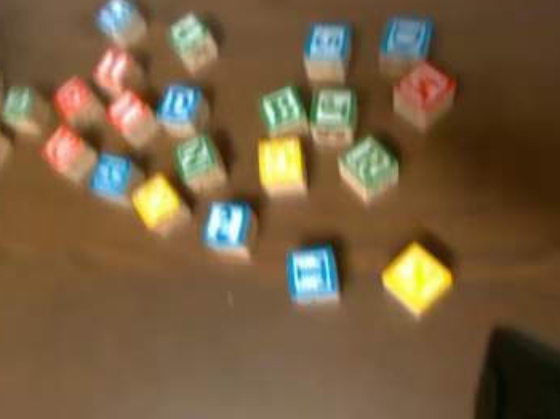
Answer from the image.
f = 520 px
I want to add a text label beside the blue cube located at (309, 261) on its side away from the gripper. Should it go to the right or left of the blue cube located at (309, 261)?
right
If the screen darkens row by row starting at the top, which of the blue cube located at (309, 261) or the yellow-faced wooden cube located at (280, 157) goes dark first?
the yellow-faced wooden cube
Could a small leftward step, from the camera's view, help line the gripper up with the blue-lettered cube located at (327, 50)?
no
